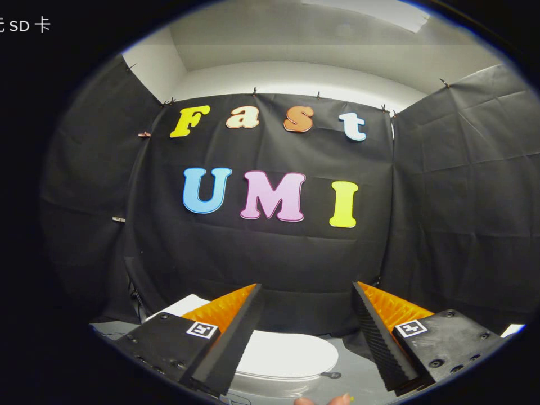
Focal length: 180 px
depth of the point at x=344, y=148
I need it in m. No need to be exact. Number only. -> 1.07
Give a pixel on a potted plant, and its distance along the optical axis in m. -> not in frame
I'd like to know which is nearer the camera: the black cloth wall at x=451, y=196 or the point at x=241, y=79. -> black cloth wall at x=451, y=196
